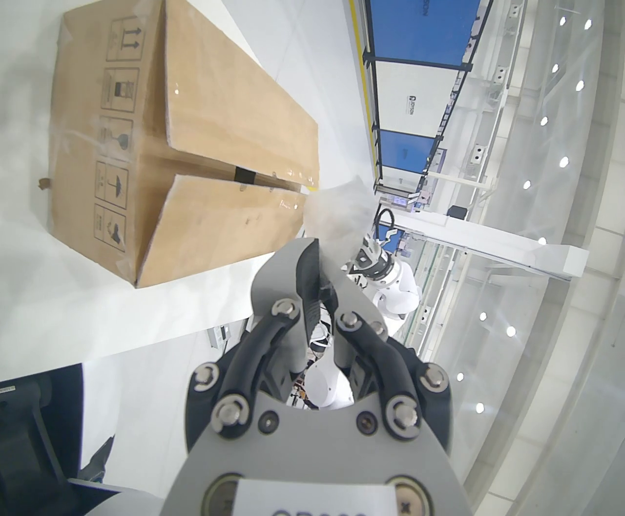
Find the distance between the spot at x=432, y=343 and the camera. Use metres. 7.37
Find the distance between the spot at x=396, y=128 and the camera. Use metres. 3.67
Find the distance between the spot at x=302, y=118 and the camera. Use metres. 0.36
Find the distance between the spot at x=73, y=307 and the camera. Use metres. 0.29
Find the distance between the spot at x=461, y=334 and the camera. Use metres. 6.88
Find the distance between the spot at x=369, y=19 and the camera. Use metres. 2.13
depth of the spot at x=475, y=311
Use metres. 6.76
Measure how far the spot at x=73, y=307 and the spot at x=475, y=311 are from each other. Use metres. 8.27
